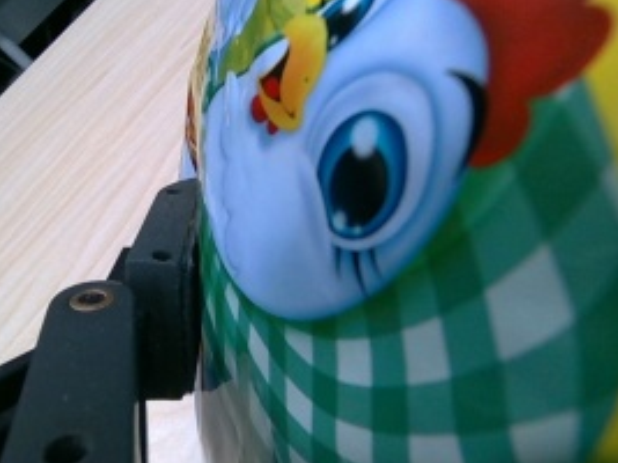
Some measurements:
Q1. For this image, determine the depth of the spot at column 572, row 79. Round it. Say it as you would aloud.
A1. Four centimetres.

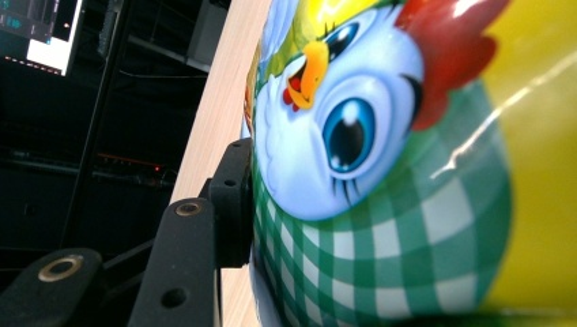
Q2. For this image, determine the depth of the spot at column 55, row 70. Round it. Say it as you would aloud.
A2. One hundred thirty-one centimetres.

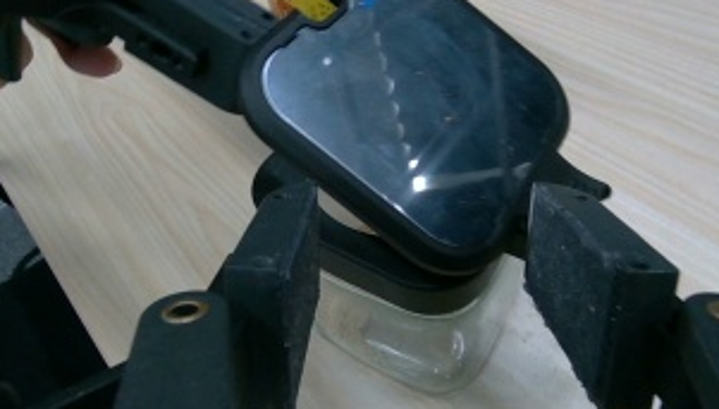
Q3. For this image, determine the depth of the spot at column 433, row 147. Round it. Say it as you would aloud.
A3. Thirteen centimetres.

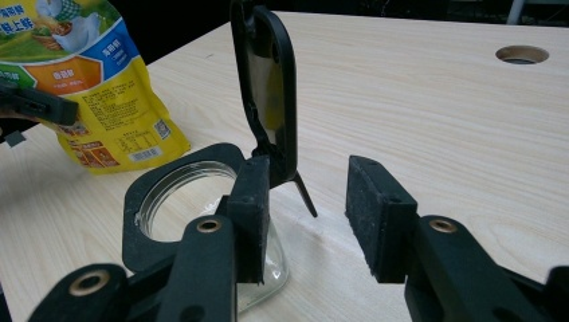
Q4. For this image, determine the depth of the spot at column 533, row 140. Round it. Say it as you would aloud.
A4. Twenty-four centimetres.

